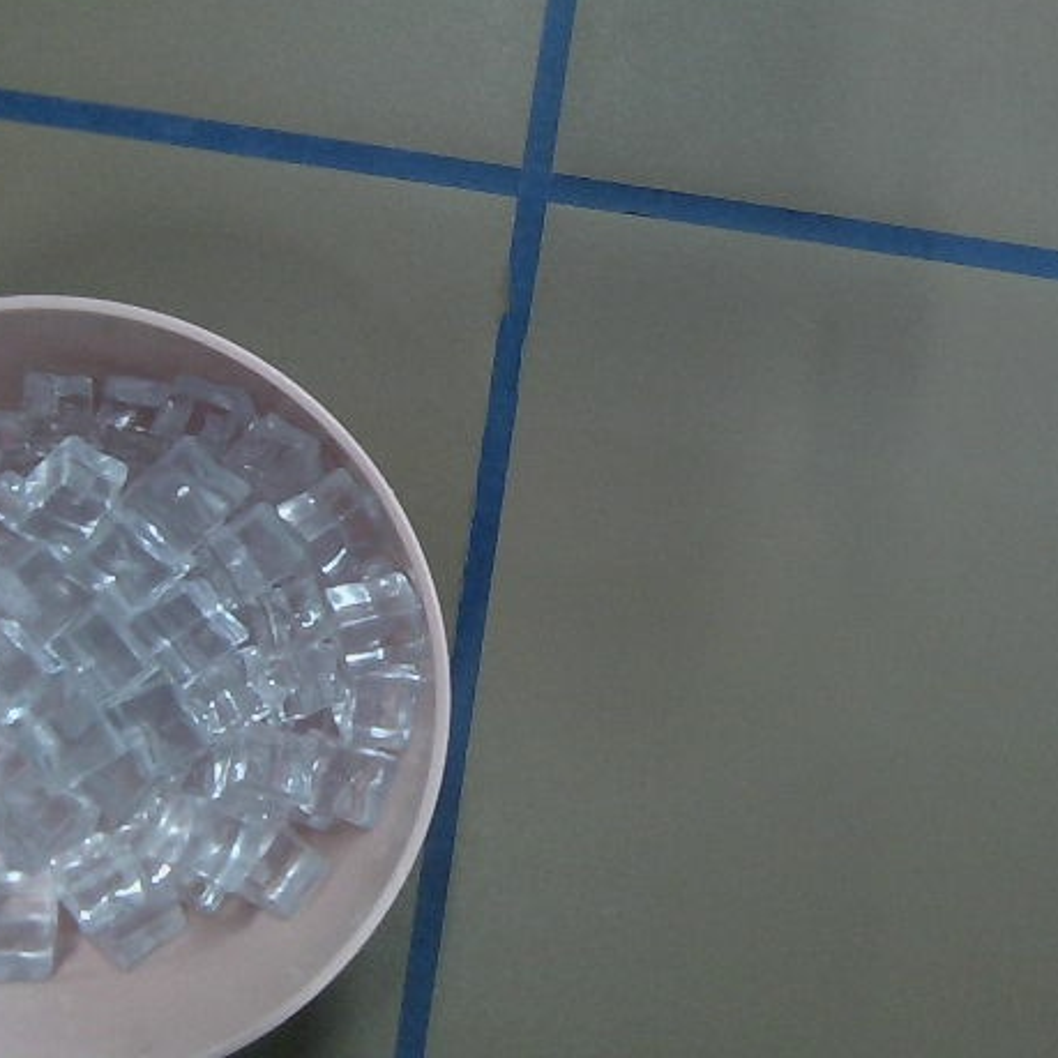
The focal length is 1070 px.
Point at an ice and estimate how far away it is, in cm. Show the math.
Location: (19, 902)
Edge pixels: (16, 872), (16, 980)
Span in the image = 980 - 872 = 108 px
True span: about 3.0 cm
Distance = focal length * true span / span in the image = 1070 * 3.0 / 108 = 29.7 cm
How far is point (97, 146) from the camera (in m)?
0.358
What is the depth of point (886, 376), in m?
0.371
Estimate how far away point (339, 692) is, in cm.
31.3
